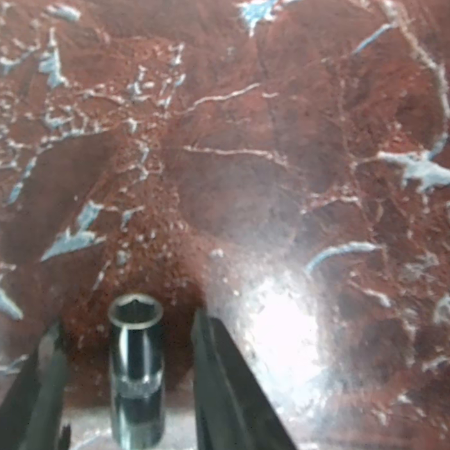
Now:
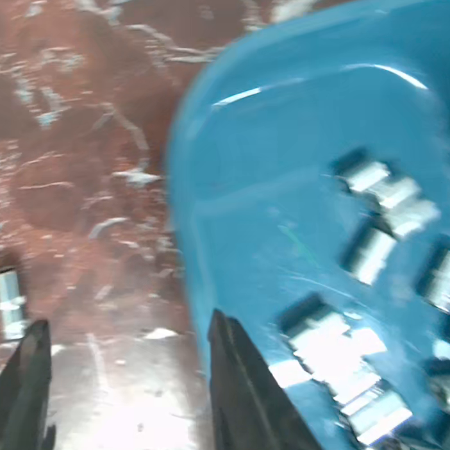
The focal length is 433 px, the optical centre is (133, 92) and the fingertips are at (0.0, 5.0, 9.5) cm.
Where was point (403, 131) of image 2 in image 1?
out of view
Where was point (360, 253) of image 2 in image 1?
out of view
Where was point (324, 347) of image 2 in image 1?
out of view
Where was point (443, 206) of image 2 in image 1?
out of view
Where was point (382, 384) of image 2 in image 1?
out of view
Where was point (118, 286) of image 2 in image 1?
[337, 371]
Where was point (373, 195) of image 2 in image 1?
out of view
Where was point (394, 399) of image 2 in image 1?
out of view
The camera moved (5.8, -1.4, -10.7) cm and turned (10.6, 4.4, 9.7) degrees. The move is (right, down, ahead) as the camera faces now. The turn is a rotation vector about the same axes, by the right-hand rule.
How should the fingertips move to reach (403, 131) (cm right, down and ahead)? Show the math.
Match in image 1: out of view, so can't triangulate
Depth ≈ 21.6 cm
Right of the camera = (x − centre x) × depth / focal length = (403 − 133) × 21.6 / 433 = 13.5 cm
Down from the camera = (y − centre y) × depth / focal length = (131 − 92) × 21.6 / 433 = 1.9 cm
Offset = (right, down, depth) − fingertips = (13.5, 1.9, 21.6) − (0.0, 5.0, 9.5) = (13.5, -3.1, 12.1) cm
If I closed now, would that point be between the fingertips? no
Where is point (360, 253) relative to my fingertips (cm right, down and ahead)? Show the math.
Match in image 1: out of view, so can't triangulate
Depth ≈ 20.4 cm
Right of the camera ≈ 10.7 cm
Down from the camera ≈ 7.1 cm
Offset = (right, down, depth) − fingertips = (10.7, 7.1, 20.4) − (0.0, 5.0, 9.5) = (10.7, 2.1, 10.9) cm
If I closed now, would that point be between the fingertips? no
